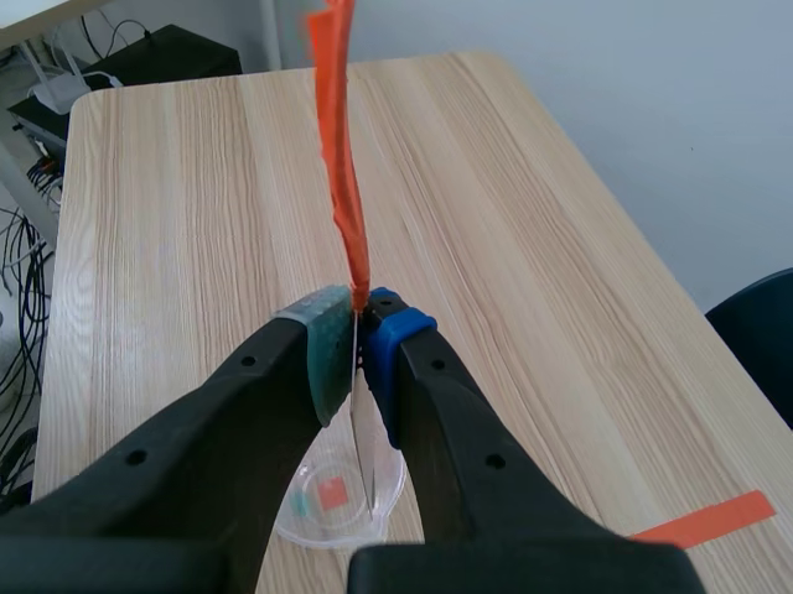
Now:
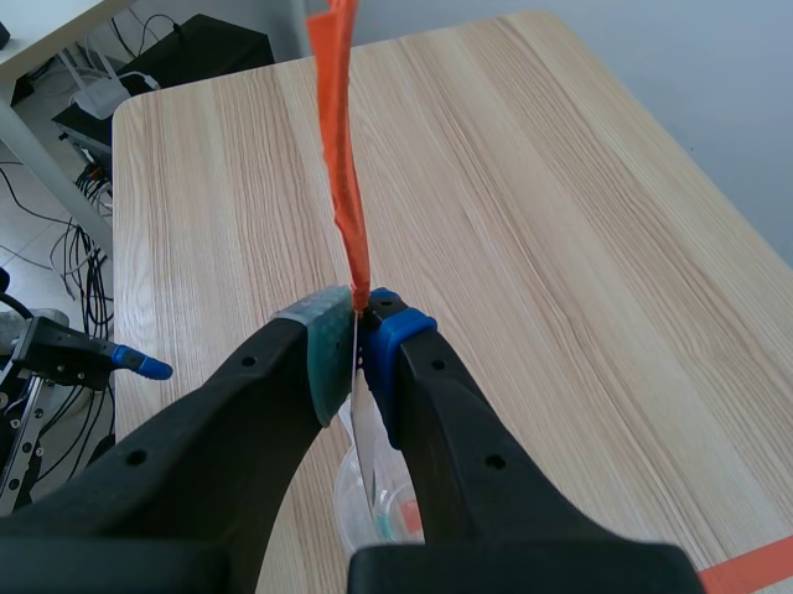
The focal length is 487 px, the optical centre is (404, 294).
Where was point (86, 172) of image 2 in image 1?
[38, 165]
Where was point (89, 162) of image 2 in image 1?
[43, 156]
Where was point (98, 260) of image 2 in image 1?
[42, 256]
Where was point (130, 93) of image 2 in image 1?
[92, 89]
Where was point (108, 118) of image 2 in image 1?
[67, 112]
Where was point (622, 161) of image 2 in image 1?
[551, 190]
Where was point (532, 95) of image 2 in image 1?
[476, 125]
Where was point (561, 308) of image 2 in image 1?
[484, 315]
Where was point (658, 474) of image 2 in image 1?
[558, 466]
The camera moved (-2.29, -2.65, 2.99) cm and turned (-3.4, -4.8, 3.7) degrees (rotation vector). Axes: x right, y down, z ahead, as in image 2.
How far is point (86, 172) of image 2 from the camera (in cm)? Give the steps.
Match in image 1: (38, 165)
Lens distortion: small
Without the rotation = (38, 165) rotated by (3.4, 4.8, -3.7) degrees = (85, 164)
Disparity in y = 164 − 172 = -8 px, too small to triangulate
Estimated depth ≈ 101.1 cm
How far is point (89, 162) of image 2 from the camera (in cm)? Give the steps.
Match in image 1: (43, 156)
Lens distortion: small
Without the rotation = (43, 156) rotated by (3.4, 4.8, -3.7) degrees = (89, 155)
Disparity in y = 155 − 162 = -7 px, too small to triangulate
Estimated depth ≈ 101.3 cm
